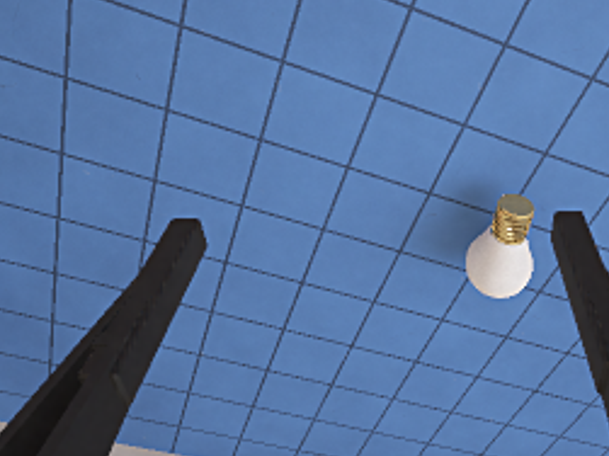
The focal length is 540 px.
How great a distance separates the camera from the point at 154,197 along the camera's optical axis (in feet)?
0.922

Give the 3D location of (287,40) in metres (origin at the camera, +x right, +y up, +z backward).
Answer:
(-0.007, 0.075, -0.213)

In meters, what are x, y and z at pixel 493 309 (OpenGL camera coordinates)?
(0.105, -0.046, -0.295)

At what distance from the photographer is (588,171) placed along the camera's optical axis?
0.226 meters

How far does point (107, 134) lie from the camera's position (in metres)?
0.261

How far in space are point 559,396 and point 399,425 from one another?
0.108m

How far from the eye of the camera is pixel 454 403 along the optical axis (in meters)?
0.358

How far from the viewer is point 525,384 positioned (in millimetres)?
335

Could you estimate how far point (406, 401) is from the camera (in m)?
0.363

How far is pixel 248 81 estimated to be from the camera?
0.752ft

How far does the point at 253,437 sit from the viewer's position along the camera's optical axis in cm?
41.2
